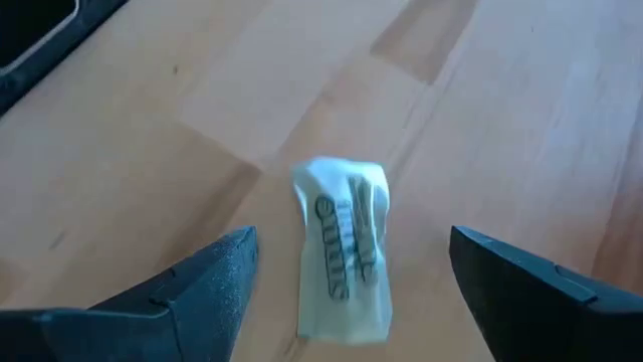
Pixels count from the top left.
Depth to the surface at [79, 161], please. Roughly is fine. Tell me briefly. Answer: Roughly 12 centimetres.
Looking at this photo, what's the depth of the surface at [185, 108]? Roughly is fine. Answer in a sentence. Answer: I'd estimate 13 centimetres.
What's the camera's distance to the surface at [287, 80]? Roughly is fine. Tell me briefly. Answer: Maybe 13 centimetres.
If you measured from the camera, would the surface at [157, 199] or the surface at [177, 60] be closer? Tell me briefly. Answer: Going with the surface at [157, 199].
